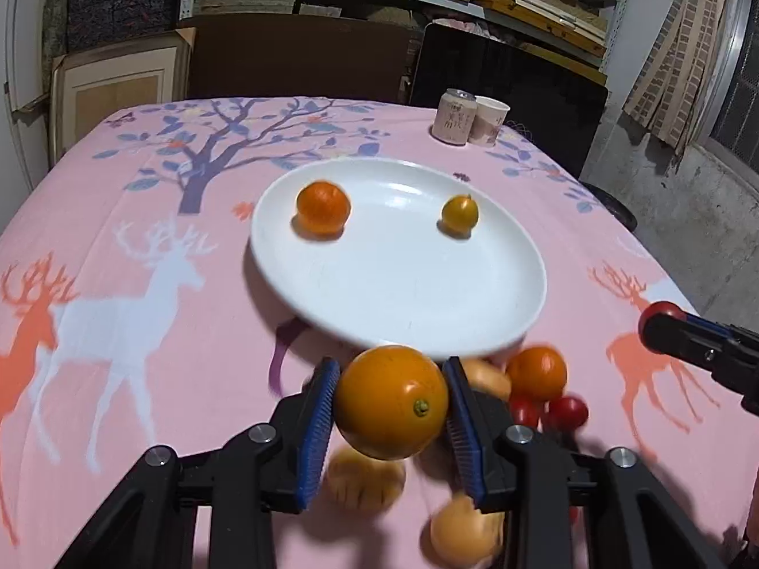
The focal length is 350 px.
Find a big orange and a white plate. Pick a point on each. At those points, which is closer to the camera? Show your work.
Big orange: pixel (392, 393), depth ≈ 9.6 cm
White plate: pixel (392, 282), depth ≈ 28.9 cm
Comparison: 9.6 < 28.9
Answer: big orange
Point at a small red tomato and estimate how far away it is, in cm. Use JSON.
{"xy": [565, 414], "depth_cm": 20.9}
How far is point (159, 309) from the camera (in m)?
0.22
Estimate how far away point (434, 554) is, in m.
0.15
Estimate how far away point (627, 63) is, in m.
1.23
